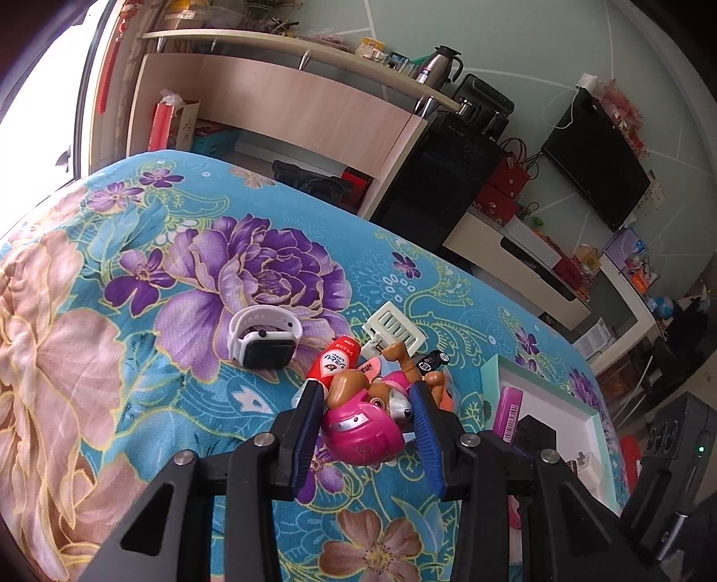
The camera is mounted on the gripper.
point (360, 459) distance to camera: 4 in
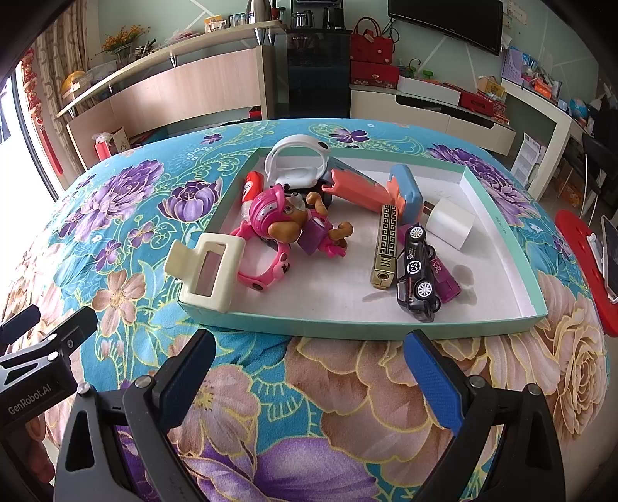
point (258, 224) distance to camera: 6 in
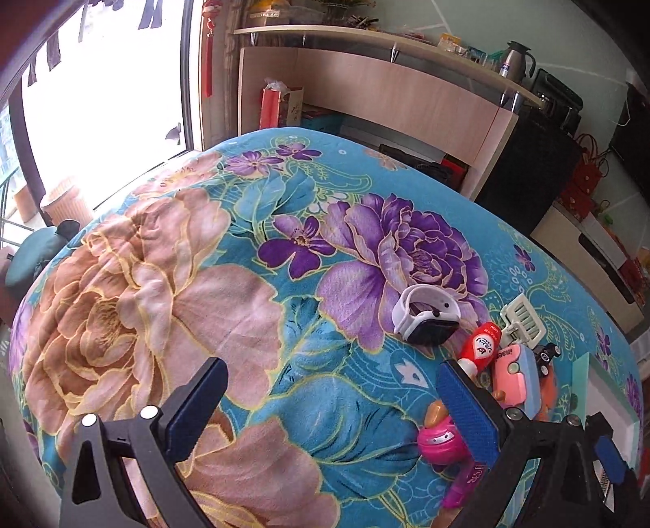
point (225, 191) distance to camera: 9 in
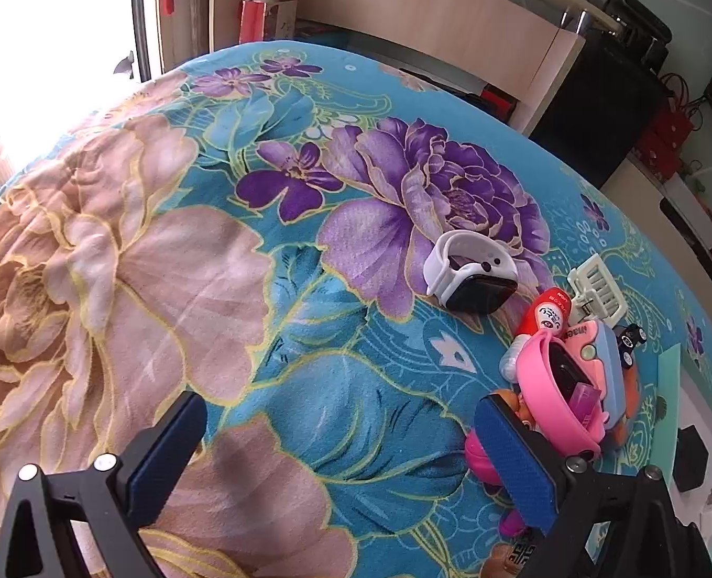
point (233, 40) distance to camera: 38 in
